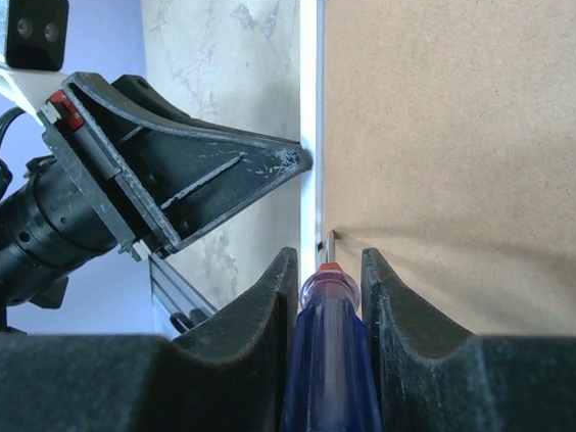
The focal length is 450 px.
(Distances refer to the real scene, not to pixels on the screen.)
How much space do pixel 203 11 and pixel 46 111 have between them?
19.9cm

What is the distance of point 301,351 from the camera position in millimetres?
109

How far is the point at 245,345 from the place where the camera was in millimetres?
73

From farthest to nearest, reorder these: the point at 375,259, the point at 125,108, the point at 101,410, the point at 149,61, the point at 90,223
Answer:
the point at 149,61, the point at 90,223, the point at 125,108, the point at 375,259, the point at 101,410

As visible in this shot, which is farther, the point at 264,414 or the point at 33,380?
the point at 264,414

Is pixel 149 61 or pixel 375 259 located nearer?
pixel 375 259

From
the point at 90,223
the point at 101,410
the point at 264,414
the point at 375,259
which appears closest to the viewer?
the point at 101,410

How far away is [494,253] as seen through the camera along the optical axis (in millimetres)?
153

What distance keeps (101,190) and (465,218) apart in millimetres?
174

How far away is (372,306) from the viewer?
105 mm

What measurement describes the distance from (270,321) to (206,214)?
16.2 cm

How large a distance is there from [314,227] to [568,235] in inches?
5.83

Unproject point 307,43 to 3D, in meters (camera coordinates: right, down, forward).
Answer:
(0.012, -0.095, 0.243)

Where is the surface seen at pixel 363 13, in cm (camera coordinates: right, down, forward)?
(3.5, -9.3, 20.0)

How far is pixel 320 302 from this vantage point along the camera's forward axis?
0.127 meters

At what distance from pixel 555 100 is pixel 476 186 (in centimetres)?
4.1

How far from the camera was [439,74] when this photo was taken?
16.4 cm

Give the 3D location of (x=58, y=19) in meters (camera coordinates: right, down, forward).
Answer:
(-0.124, -0.107, 0.253)

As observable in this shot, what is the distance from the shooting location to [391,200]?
199 mm

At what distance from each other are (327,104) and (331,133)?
16 millimetres

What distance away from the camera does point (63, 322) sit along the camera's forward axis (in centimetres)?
62.5

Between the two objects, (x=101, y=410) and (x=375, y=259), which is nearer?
(x=101, y=410)

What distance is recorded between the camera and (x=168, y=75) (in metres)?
0.490
